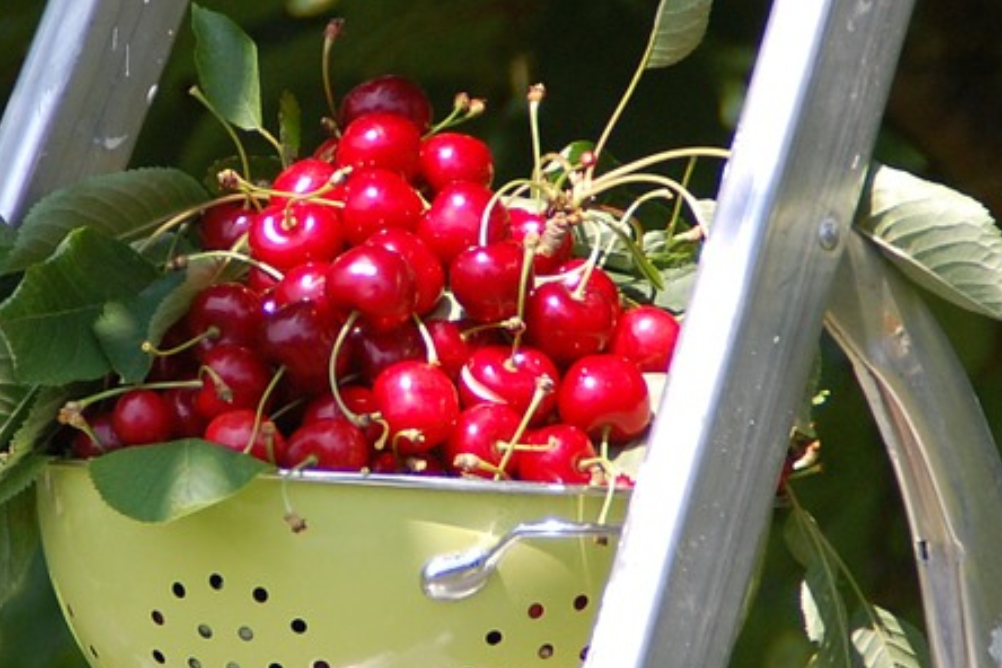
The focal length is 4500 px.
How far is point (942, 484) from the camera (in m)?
1.358
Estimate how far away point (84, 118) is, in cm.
152.5
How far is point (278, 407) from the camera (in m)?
1.385
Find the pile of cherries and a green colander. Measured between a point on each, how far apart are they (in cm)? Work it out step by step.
Pile of cherries: at (398, 319), depth: about 137.9 cm
Green colander: at (346, 666), depth: about 137.4 cm
Gap across the image: about 10.7 cm
Depth gap = 137.9 - 137.4 = 0.5 cm
Straight-line distance = sqrt(gap across the image^2 + depth gap^2) = sqrt(10.7^2 + 0.5^2) = 10.7 cm
